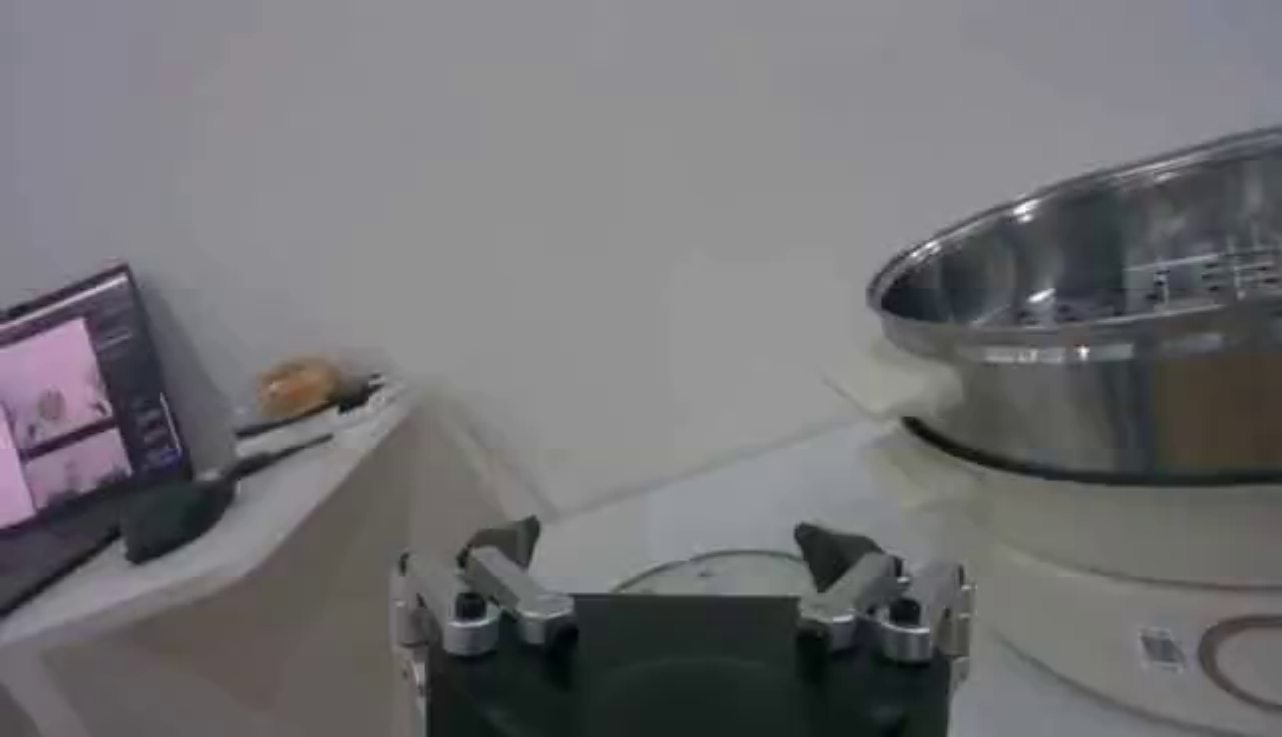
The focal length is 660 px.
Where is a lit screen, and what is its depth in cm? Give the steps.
Position in the image: (71, 413)
Endpoints: (37, 301), (93, 491)
Span in the image = sqrt((93 - 37)^2 + (491 - 301)^2) = 198 px
True span: about 22.6 cm
Depth = focal length * true span / span in the image = 660 * 22.6 / 198 = 75.3 cm
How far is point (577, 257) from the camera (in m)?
0.710
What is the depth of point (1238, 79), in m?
0.618
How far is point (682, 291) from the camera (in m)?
0.711
